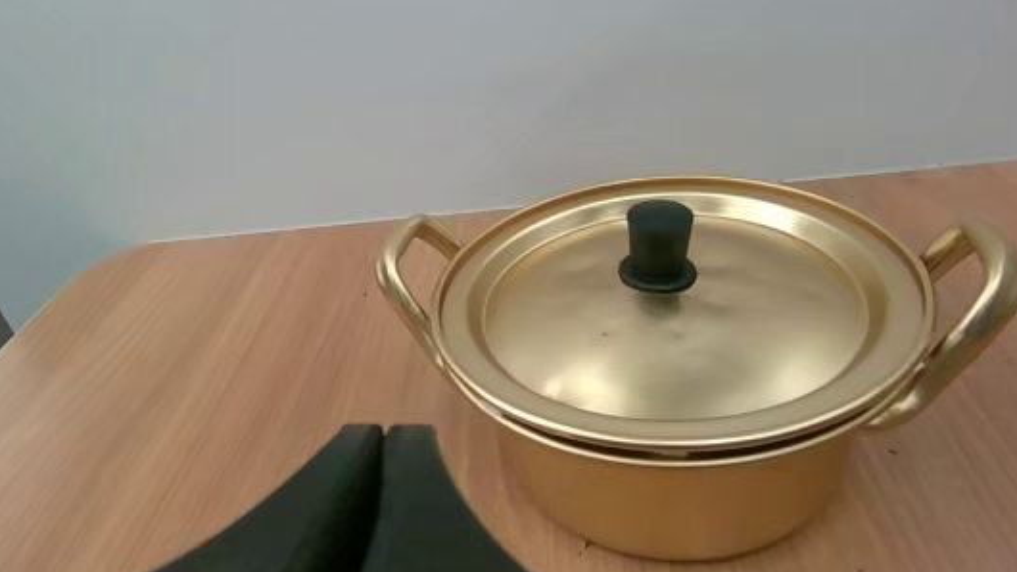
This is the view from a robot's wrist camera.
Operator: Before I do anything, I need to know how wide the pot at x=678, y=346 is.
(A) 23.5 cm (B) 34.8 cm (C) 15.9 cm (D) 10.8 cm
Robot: (C) 15.9 cm
